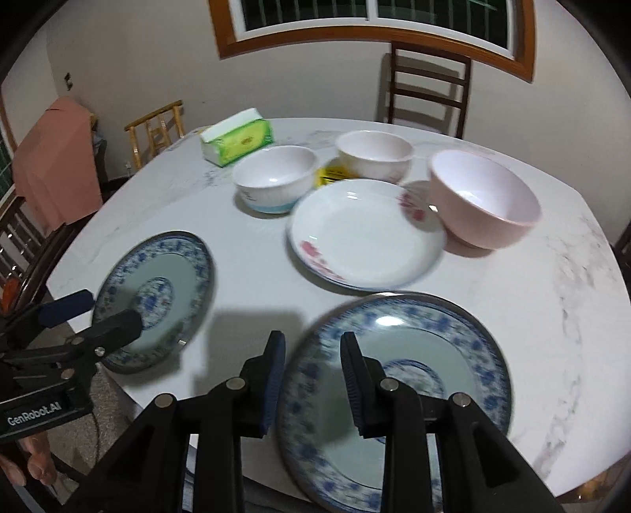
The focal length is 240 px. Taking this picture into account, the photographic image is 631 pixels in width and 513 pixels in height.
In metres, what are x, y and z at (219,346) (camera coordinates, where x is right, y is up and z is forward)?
(-0.087, -0.070, 0.213)

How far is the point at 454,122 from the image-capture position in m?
0.834

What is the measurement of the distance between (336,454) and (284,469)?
45 millimetres

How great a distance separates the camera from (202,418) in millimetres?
61

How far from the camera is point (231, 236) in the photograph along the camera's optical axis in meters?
0.301

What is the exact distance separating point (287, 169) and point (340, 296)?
212mm

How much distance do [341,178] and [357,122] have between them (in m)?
0.296

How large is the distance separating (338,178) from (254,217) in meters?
0.147

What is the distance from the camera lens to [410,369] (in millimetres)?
178

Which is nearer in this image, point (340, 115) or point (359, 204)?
point (359, 204)

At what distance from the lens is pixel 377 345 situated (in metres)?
0.194

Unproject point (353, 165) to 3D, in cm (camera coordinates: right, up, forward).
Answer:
(5.5, 14.2, 29.5)

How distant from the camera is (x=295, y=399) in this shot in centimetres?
16.5

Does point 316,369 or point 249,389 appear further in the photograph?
point 316,369

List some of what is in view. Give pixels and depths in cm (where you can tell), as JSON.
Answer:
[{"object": "dark chair", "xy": [426, 87], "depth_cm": 75.6}, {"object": "white marble table", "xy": [552, 316]}, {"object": "green tissue pack", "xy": [237, 138], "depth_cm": 40.9}, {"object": "pink bowl", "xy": [481, 197], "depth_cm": 26.8}, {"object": "wooden chair", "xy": [158, 126], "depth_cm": 107.5}, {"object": "cream bowl", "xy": [375, 154], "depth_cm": 35.2}]

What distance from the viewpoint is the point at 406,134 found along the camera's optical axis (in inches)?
18.43

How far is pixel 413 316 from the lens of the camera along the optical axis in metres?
0.198

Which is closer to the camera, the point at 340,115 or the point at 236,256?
the point at 236,256
